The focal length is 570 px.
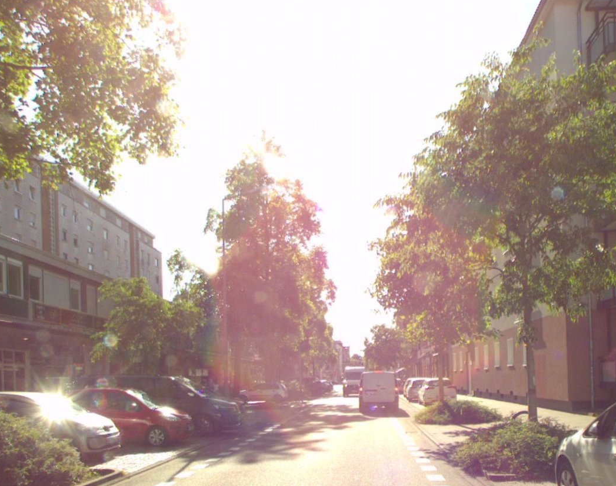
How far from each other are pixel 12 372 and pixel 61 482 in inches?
628

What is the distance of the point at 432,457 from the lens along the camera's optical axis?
413 inches

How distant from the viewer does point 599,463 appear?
474cm

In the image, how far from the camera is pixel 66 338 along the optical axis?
25.0m

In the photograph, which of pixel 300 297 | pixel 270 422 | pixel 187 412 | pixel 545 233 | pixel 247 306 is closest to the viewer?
pixel 545 233

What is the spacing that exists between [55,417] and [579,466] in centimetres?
1052

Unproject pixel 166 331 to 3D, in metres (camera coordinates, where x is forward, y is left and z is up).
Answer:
(21.23, 5.13, -3.24)

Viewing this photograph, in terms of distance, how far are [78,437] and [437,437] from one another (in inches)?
339

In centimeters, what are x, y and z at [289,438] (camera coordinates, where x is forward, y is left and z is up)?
(1515, 52, -529)

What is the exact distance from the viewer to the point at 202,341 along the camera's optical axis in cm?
3232

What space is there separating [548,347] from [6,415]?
61.7 ft

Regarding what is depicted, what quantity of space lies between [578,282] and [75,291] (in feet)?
84.7

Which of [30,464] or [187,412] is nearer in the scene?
[30,464]

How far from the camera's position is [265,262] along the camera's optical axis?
42.2 m

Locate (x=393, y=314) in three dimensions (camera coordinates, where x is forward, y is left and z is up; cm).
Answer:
(1857, -283, -229)

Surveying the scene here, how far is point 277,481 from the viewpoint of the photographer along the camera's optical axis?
27.1 ft

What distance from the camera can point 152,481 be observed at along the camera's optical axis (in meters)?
9.10

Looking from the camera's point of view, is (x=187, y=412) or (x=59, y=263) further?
(x=59, y=263)

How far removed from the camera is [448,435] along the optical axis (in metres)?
14.5

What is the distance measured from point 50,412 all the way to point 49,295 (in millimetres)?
15914

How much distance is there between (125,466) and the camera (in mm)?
11039

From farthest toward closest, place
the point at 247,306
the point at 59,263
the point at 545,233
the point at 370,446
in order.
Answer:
1. the point at 247,306
2. the point at 59,263
3. the point at 370,446
4. the point at 545,233

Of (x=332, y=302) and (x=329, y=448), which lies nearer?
(x=329, y=448)
